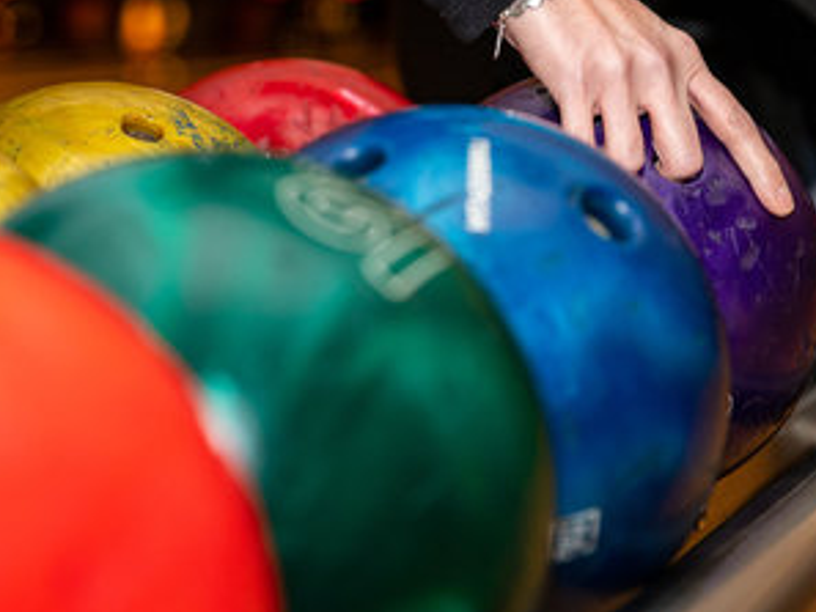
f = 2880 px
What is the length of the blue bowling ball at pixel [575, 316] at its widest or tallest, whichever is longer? 0.8 ft
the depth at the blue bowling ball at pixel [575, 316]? 4.5 ft
